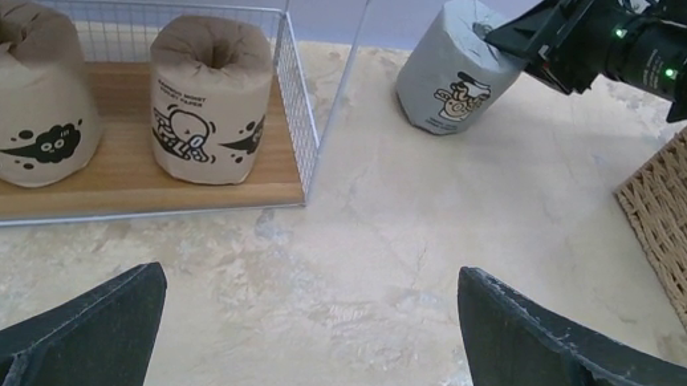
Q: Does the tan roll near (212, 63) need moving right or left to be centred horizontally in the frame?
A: Right
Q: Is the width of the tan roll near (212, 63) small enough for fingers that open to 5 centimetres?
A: No
